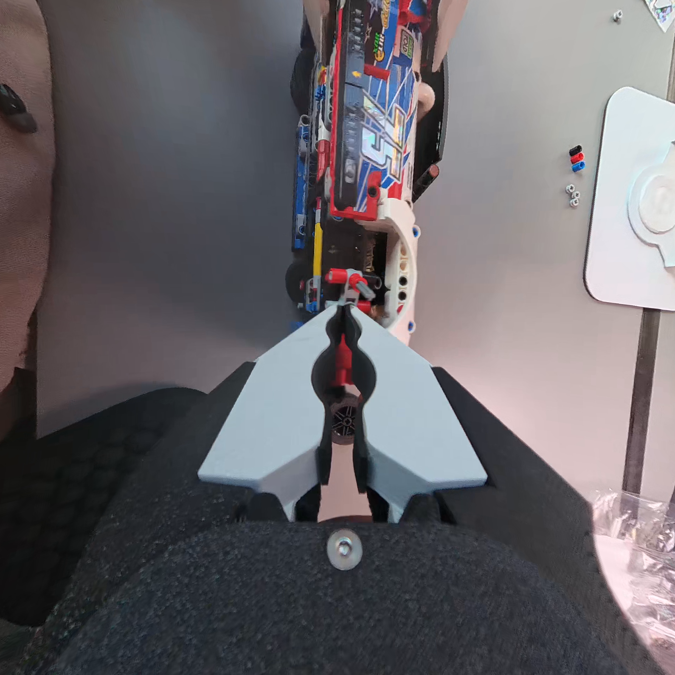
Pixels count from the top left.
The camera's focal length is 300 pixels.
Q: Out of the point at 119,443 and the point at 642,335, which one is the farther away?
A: The point at 642,335.
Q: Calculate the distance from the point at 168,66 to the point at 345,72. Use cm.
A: About 17.4 centimeters.
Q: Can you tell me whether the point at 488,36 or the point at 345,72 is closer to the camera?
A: The point at 345,72.
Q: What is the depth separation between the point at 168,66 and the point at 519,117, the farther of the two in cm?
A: About 6.8 centimeters.
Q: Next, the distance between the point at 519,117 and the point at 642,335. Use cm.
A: About 28.7 centimeters.
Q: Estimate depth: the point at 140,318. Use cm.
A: About 23.2 centimeters.
